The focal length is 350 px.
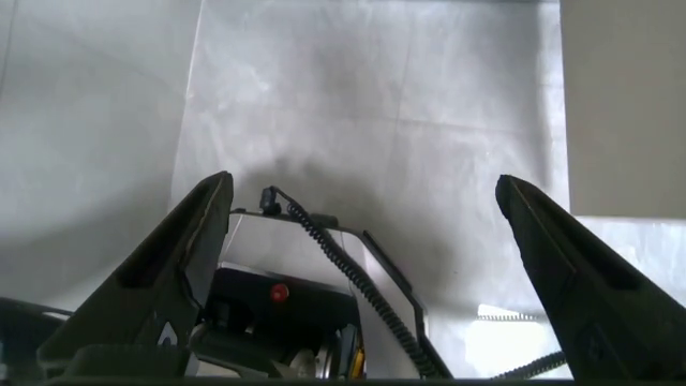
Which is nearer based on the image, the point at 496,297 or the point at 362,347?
the point at 362,347

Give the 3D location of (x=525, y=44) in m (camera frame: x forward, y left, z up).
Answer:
(0.725, -0.381, 0.309)

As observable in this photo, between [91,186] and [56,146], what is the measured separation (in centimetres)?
10.4

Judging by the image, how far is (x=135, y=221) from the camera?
0.820 meters

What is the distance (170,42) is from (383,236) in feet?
2.197

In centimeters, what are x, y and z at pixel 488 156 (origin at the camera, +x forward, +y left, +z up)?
(74.3, -30.9, 7.8)

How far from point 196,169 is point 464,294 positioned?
0.726 meters

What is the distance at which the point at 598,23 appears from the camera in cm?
47.6

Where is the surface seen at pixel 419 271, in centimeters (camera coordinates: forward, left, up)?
(77.5, -16.9, -17.6)

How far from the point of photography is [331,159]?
2.752ft

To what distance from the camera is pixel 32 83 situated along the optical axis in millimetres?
568

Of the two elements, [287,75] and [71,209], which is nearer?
[71,209]

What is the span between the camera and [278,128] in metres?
0.887

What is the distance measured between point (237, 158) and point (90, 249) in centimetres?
38.2

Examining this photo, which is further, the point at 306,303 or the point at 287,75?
the point at 287,75

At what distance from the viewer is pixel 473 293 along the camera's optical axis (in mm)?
744

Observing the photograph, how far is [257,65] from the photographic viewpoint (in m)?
0.904

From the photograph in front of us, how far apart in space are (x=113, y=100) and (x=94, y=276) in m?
0.378

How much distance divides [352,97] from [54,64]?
572 millimetres

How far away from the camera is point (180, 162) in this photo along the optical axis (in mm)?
905

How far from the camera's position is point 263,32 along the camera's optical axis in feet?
2.943
